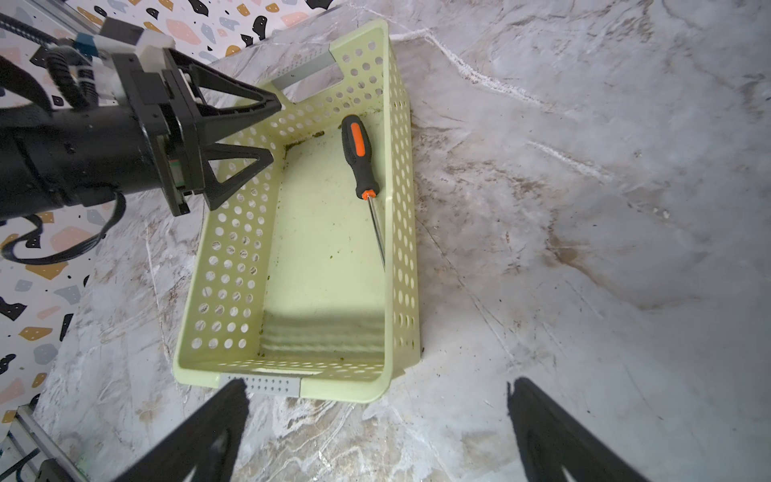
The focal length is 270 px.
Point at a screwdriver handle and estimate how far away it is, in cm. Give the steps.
Location: (357, 148)
Edges: (348, 115), (369, 197)
Size in pixels = √((369 − 348)² + (197 − 115)²) = 85 px
True size ≈ 9.8 cm
Depth = focal length × true size / size in pixels = 270 × 9.8 / 85 = 31.1 cm
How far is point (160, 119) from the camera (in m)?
0.168
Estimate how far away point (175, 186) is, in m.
0.207
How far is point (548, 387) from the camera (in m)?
0.184
